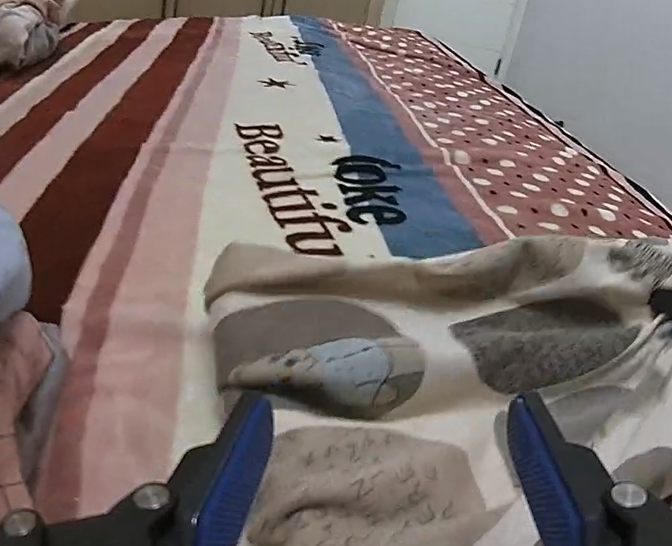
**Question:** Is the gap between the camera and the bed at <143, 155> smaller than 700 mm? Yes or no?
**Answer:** Yes

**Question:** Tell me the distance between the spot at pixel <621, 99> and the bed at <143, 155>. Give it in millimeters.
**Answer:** 2212 mm

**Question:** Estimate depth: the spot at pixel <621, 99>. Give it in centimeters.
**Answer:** 188.2 cm

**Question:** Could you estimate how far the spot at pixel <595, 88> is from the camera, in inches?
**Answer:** 80.6 in

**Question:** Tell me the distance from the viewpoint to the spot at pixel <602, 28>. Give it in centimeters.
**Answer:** 193.1 cm

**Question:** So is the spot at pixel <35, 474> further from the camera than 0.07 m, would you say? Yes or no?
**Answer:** Yes

